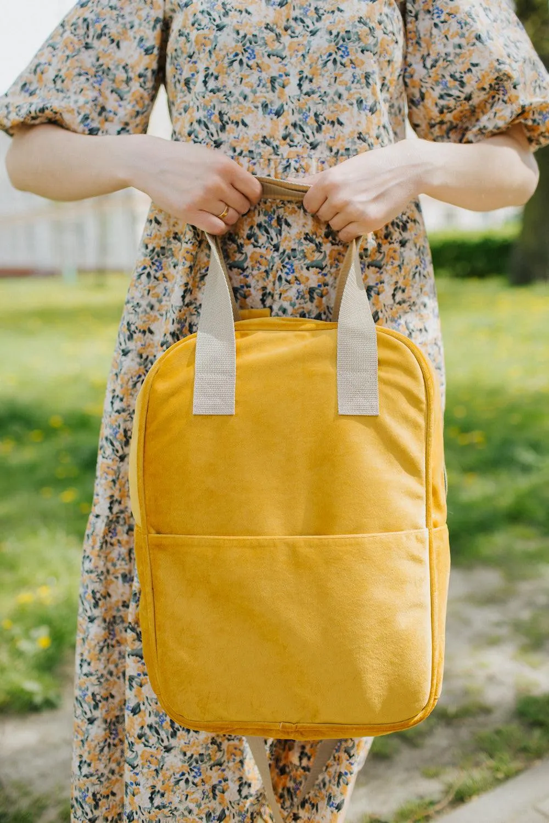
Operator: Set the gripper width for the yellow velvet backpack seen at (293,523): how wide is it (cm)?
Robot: Roughly 27.4cm.
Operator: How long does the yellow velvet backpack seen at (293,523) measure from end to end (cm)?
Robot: Roughly 57.0cm.
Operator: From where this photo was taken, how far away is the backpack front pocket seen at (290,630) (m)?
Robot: Roughly 1.069m.
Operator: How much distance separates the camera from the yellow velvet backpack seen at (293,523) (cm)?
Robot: Roughly 107.8cm.
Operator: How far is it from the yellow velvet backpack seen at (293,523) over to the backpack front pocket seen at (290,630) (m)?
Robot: Roughly 0.095m.
